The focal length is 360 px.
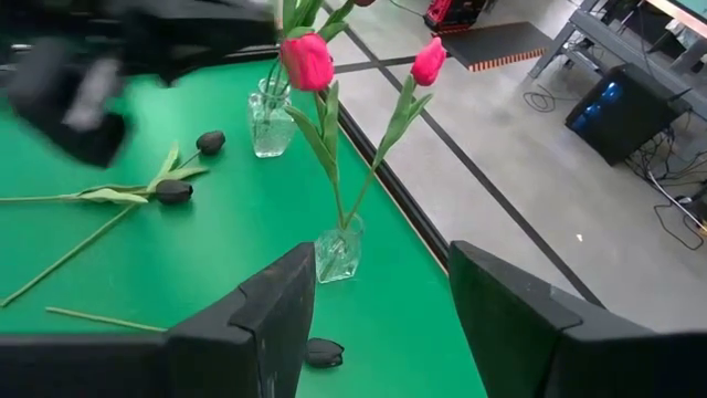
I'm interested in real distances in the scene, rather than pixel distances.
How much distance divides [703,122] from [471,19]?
68.67 inches

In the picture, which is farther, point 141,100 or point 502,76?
point 502,76

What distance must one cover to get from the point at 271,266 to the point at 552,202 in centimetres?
221.5

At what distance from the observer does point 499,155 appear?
2.111 meters

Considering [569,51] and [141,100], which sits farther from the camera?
[569,51]

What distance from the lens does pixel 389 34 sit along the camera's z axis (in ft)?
8.583

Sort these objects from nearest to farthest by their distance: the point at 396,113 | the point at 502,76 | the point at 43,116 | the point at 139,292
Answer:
the point at 43,116
the point at 396,113
the point at 139,292
the point at 502,76

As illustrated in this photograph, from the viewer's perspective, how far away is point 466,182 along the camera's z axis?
1.892 m

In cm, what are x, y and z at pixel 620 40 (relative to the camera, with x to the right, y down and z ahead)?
(176.2, -103.3, 232.4)

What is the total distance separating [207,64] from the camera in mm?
219

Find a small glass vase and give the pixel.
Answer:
[337, 253]

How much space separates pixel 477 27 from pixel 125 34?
3.384 metres

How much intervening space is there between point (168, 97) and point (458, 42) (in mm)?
2669

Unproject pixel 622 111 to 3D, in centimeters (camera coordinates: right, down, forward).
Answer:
(170.4, -54.5, 223.1)

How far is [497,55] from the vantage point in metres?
2.828

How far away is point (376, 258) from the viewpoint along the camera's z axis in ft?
1.798

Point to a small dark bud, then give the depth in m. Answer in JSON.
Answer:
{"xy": [323, 353], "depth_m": 0.425}

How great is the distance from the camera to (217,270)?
0.475 meters

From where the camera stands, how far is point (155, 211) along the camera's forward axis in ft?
1.636
